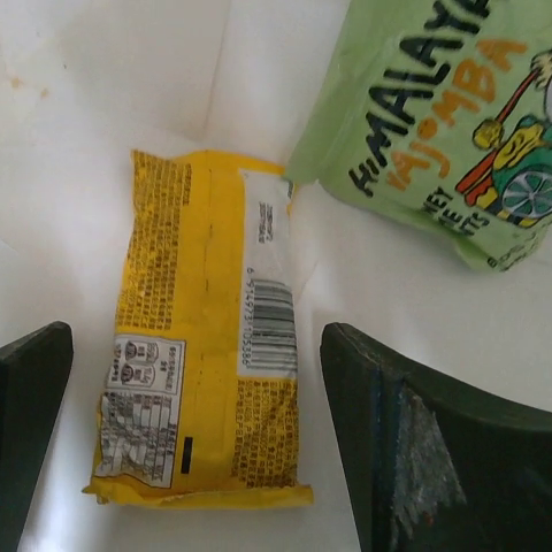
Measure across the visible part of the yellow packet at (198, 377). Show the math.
Physical size ≈ 12.2 cm
Edges: (198, 152), (198, 507)
Apparent size = 507 - 152 = 355 px
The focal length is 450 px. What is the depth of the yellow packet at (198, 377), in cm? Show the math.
Depth = focal length · physical size / apparent size = 450 · 12.2 / 355 = 15.5 cm
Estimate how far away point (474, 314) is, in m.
0.167
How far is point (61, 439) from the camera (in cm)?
14.2
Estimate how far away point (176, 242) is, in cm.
15.2
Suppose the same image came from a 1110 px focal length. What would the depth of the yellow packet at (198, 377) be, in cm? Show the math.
Depth = focal length · physical size / apparent size = 1110 · 12.2 / 355 = 38.1 cm
